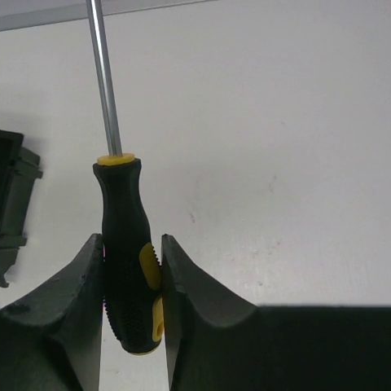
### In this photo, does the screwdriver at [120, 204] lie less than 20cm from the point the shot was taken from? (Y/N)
Y

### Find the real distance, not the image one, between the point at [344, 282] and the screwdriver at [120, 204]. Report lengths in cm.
around 38.0cm

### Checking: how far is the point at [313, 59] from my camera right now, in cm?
around 47.1cm

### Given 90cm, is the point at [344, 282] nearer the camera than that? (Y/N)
Y

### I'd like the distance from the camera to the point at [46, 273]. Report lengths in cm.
around 42.0cm

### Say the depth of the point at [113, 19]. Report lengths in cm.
around 47.1cm

